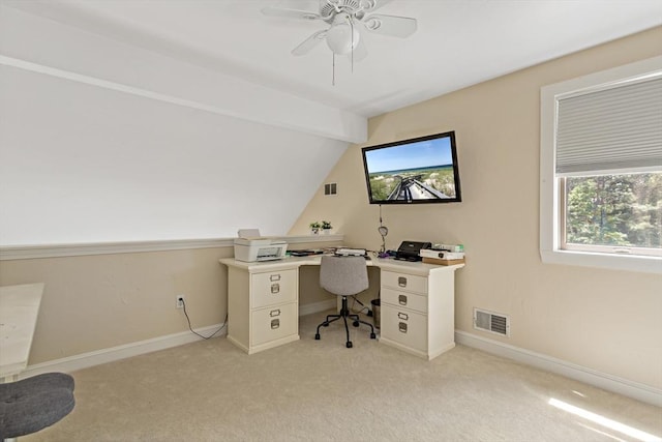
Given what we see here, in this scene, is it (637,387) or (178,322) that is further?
(178,322)

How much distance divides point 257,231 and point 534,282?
2535 millimetres

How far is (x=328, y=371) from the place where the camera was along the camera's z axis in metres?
2.53

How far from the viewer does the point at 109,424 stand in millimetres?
1883

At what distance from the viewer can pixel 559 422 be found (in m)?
1.91

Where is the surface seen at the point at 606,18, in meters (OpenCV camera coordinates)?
(1.65, -1.22, 1.99)

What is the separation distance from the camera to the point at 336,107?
3.62 meters

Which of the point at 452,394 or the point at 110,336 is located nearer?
the point at 452,394

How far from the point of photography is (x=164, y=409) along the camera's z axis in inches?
80.0

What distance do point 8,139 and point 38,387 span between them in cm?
209

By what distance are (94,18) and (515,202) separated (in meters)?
3.23

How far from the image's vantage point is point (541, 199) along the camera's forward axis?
2.56m

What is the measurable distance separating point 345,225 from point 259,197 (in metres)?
1.19

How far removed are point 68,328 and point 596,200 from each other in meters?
4.07

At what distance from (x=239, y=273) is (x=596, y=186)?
2946 mm

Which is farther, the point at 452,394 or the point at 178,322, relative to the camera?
the point at 178,322

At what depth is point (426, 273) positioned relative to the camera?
271cm

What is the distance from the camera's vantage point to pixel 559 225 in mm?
2543

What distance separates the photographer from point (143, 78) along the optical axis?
7.88 feet

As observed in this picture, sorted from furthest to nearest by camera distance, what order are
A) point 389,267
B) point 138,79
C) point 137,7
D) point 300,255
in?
point 300,255
point 389,267
point 138,79
point 137,7

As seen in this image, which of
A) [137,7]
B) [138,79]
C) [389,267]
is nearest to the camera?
[137,7]

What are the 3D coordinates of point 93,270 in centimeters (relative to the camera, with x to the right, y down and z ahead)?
(-191, 40, 266)

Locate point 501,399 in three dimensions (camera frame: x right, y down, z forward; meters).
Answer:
(1.11, 1.16, 2.15)
